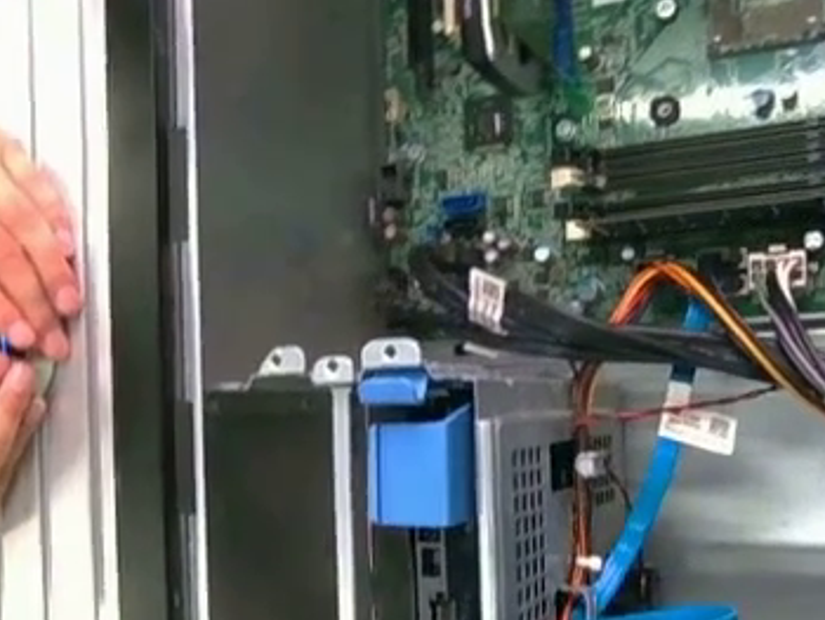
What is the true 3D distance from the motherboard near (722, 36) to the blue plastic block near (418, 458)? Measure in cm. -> Approx. 21.2cm
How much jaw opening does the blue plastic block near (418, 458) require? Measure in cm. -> Approx. 2.7cm
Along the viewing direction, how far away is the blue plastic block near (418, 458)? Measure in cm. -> Approx. 24.1cm
